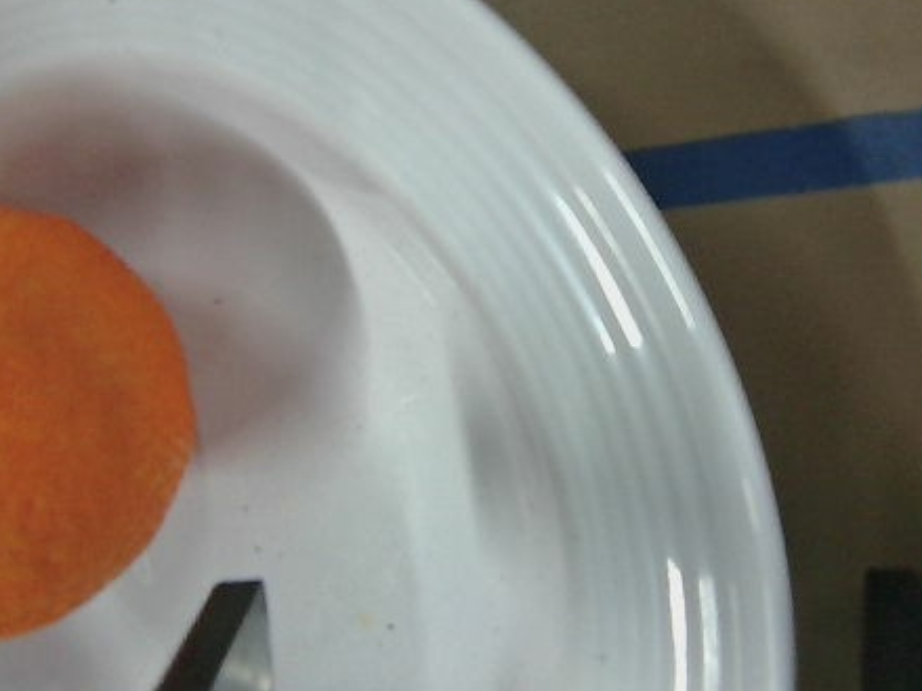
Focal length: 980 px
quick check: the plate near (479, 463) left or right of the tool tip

Left, I think.

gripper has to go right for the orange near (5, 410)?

No

